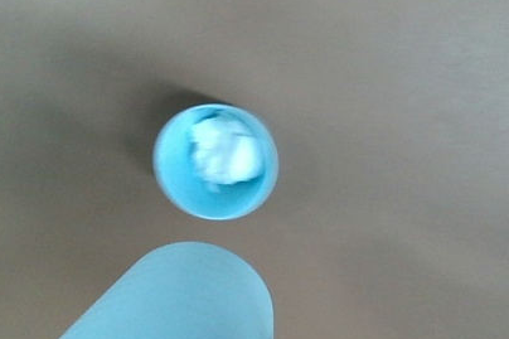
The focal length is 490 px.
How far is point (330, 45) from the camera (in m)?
0.372
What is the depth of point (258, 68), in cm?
37.9
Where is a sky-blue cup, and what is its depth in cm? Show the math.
Pixel: (231, 201)
Endpoints: (153, 161), (277, 161)
Size in the image = 277 - 153 = 124 px
Real size ≈ 9.3 cm
Depth = focal length * real size / size in the image = 490 * 9.3 / 124 = 36.8 cm
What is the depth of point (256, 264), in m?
0.425
